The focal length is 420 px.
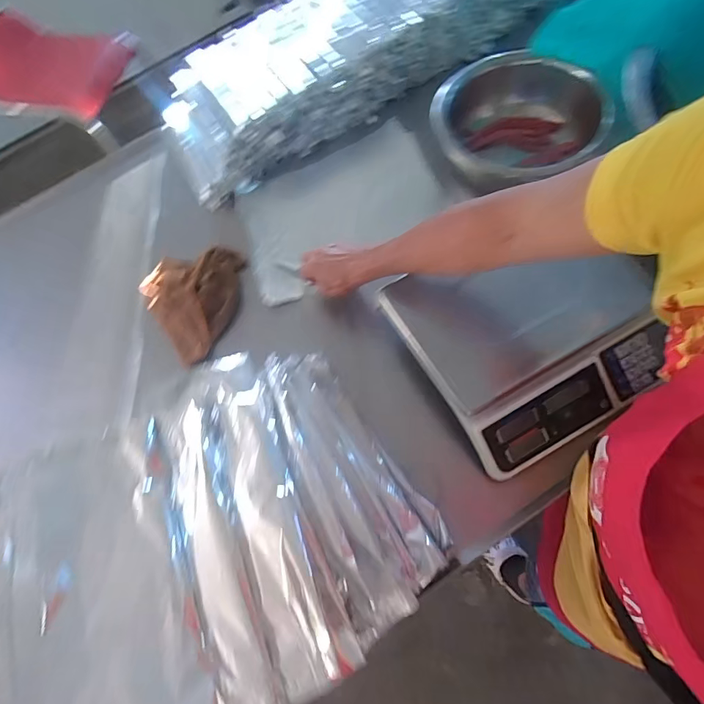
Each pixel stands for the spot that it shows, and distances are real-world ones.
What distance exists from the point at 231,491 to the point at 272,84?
2.578ft

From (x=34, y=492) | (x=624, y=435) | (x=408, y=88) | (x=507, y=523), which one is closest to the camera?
(x=624, y=435)

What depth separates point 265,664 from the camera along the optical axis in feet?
1.431

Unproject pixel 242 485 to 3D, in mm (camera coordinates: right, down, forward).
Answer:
(-131, 160, 503)

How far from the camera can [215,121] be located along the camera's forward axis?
83.4 cm

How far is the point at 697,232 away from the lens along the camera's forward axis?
265 millimetres

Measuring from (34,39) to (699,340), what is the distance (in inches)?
68.17

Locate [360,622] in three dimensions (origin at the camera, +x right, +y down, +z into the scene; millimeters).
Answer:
(10, 312, 484)

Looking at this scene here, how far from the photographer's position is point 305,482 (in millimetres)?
506

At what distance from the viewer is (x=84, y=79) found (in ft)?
4.300

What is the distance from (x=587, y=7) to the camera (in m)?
0.686

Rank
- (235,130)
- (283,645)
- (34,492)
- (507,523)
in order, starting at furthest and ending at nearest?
(235,130) > (507,523) > (34,492) > (283,645)

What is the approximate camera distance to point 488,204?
1.518ft

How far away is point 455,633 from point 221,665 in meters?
0.975

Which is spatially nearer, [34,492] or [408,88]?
[34,492]

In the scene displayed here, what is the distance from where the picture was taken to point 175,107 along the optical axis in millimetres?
916

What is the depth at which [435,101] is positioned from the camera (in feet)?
2.719

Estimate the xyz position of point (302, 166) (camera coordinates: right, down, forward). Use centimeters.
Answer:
(-10.5, -39.4, 89.5)

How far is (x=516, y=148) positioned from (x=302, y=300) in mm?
529

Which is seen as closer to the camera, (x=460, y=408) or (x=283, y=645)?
(x=283, y=645)

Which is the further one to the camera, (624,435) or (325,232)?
(325,232)

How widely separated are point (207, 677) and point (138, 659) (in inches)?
2.89

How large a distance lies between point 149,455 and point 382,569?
0.318 meters
